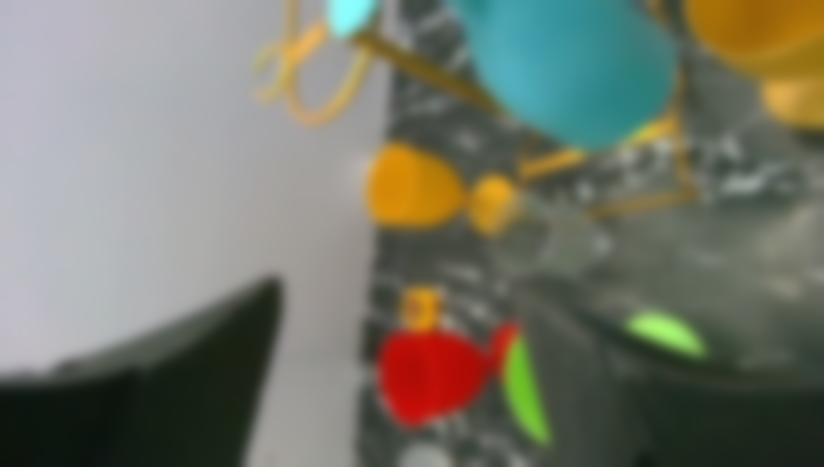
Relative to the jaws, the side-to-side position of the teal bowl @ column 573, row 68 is 85mm right.
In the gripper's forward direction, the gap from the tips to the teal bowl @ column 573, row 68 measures 112mm.
